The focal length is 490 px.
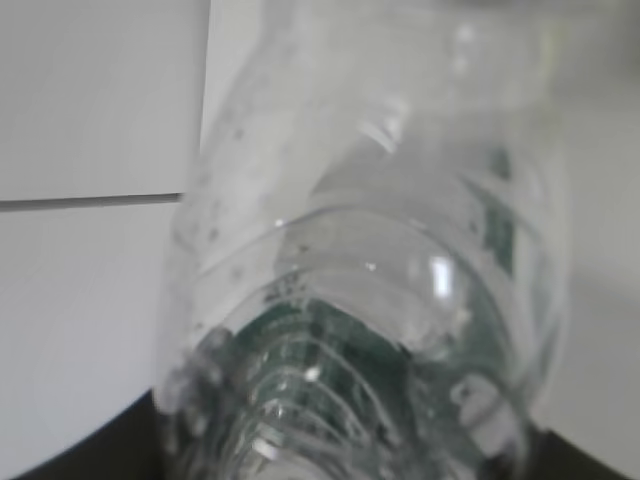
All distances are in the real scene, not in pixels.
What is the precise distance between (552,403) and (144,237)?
321 mm

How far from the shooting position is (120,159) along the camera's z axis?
37.7 cm

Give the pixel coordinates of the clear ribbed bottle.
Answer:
[371, 301]

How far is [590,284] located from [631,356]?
30 mm

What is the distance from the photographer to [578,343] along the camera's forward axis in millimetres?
204

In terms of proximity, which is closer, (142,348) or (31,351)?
(31,351)

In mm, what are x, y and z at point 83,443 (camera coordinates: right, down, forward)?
(-35, 32, 73)

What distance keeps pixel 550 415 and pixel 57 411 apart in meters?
0.378

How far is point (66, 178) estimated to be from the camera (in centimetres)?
35.5

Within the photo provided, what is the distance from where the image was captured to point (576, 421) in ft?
0.679

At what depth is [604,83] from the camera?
188 mm

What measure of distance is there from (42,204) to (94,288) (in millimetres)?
81

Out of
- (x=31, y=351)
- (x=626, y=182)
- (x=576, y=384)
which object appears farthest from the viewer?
(x=31, y=351)

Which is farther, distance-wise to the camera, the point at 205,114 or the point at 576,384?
the point at 205,114

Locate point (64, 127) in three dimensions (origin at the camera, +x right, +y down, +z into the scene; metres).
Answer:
(-0.178, -0.067, 0.345)

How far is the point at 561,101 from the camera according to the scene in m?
0.200

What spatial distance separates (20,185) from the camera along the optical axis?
1.104ft

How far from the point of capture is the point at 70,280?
1.249 ft
